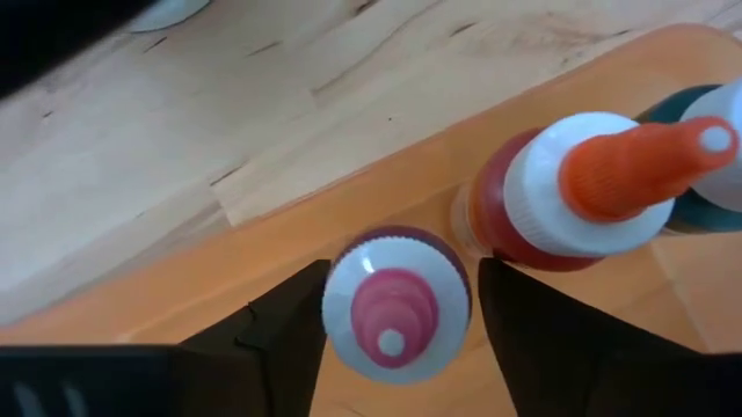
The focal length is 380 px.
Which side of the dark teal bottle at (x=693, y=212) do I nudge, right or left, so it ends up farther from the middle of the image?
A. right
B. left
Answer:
B.
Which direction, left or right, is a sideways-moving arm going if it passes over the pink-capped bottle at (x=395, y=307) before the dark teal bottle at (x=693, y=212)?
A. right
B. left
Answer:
A.
